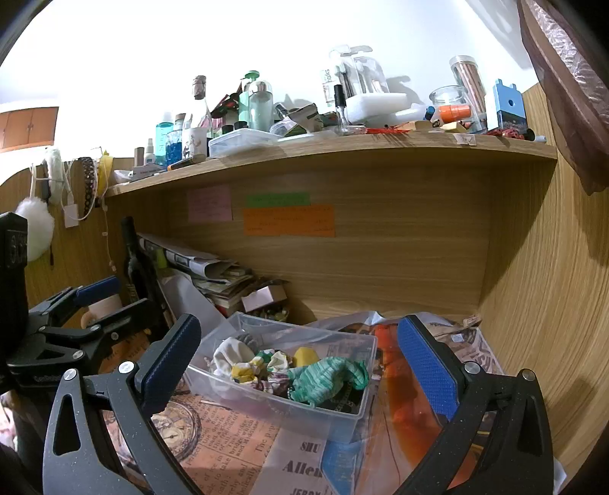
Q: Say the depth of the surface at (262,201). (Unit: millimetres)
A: The surface at (262,201) sits about 489 mm away.
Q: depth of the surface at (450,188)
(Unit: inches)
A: It's about 13.7 in away.
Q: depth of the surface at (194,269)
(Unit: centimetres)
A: About 43.6 cm.
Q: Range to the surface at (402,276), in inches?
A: Its depth is about 16.7 in.
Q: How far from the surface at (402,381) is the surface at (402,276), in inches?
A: 7.9 in
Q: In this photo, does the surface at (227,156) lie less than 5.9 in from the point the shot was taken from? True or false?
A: false
